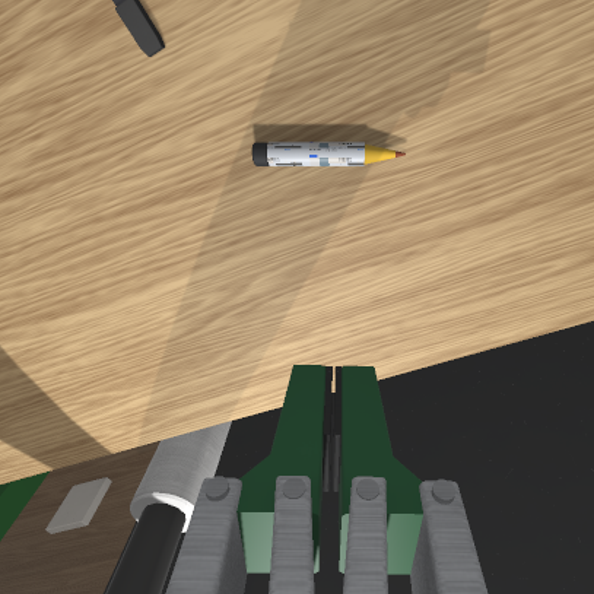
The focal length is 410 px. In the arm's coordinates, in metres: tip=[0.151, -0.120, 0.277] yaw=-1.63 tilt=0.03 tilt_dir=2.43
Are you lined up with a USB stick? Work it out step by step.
USB stick: pixel (135, 16)
Spot straight below the gripper: (344, 182)
Offset right in the image ≈ -0.134 m
Offset up in the image ≈ 0.100 m
Image right, in the arm's axes = (cos(yaw), sin(yaw)) = (cos(-1.63), sin(-1.63)) = (-0.059, -0.998)
Image up, in the arm's axes = (-sin(yaw), cos(yaw)) = (0.998, -0.059)
Move = offset right · image right + offset up · image up = -0.134 · (-0.059, -0.998) + 0.100 · (0.998, -0.059) = (0.108, 0.128) m
Target = tip + move = (0.151, -0.120) + (0.108, 0.128) = (0.259, 0.008) m
Distance to move = √(0.108² + 0.128²) = 0.167 m
Lined up (within 0.02 m)? 0.167 ≥ 0.02, so no
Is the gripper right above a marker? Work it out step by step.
Marker: pixel (320, 153)
Spot straight below the gripper: (344, 182)
Offset right in the image ≈ -0.017 m
Offset up in the image ≈ 0.023 m
Image right, in the arm's axes = (cos(yaw), sin(yaw)) = (cos(-1.63), sin(-1.63)) = (-0.059, -0.998)
Image up, in the arm's axes = (-sin(yaw), cos(yaw)) = (0.998, -0.059)
Move = offset right · image right + offset up · image up = -0.017 · (-0.059, -0.998) + 0.023 · (0.998, -0.059) = (0.024, 0.016) m
Target = tip + move = (0.151, -0.120) + (0.024, 0.016) = (0.175, -0.104) m
Distance to move = √(0.024² + 0.016²) = 0.029 m
Lined up (within 0.02 m)? 0.029 ≥ 0.02, so no
